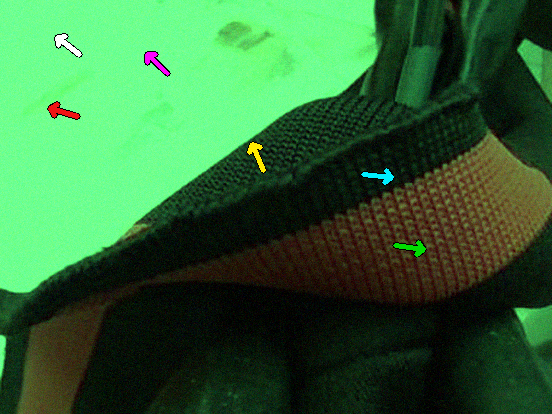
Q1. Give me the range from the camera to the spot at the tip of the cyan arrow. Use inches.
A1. 2.3 inches

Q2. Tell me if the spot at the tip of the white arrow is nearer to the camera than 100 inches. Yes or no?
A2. Yes

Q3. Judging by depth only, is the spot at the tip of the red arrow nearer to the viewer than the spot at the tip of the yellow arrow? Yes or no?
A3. No

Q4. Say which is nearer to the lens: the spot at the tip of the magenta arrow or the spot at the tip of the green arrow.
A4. The spot at the tip of the green arrow

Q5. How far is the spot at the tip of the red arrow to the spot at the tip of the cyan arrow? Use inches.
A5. 42.5 inches

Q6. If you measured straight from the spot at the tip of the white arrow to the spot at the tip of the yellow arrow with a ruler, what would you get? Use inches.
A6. 47.0 inches

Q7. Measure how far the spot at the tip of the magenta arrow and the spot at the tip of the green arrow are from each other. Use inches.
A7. 45.0 inches

